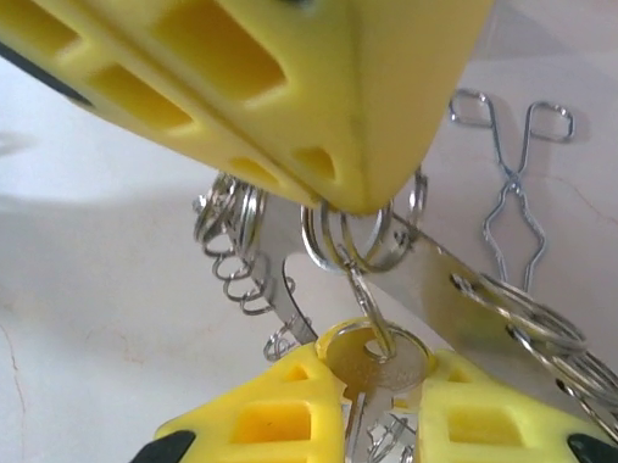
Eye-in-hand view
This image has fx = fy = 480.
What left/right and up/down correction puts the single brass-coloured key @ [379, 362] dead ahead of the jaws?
Left: 0.0 cm / up: 0.6 cm
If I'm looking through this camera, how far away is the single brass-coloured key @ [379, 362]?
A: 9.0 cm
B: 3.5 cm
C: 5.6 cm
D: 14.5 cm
A
